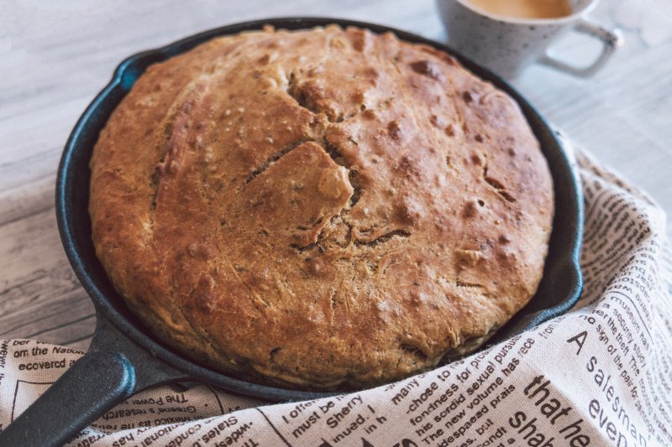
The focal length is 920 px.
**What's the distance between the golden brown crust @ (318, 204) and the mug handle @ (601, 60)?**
29.6 cm

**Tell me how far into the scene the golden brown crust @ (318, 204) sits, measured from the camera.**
41.7 cm

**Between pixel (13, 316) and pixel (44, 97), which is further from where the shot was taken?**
pixel (44, 97)

